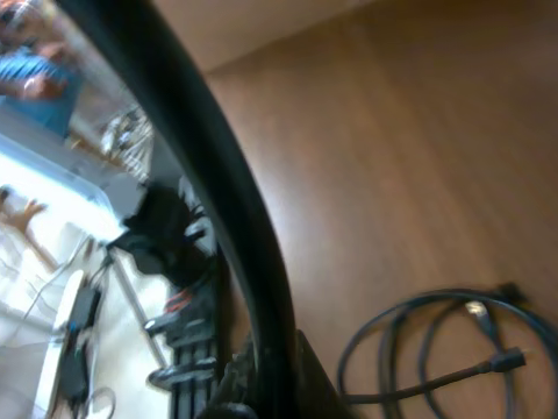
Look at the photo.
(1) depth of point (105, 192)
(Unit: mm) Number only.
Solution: 369
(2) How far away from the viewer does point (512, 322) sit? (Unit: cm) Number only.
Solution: 36.4
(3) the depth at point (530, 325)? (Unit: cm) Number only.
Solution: 35.7
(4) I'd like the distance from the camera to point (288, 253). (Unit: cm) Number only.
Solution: 50.6
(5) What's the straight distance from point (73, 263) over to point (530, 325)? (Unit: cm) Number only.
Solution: 207.2
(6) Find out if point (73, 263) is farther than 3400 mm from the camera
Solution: no
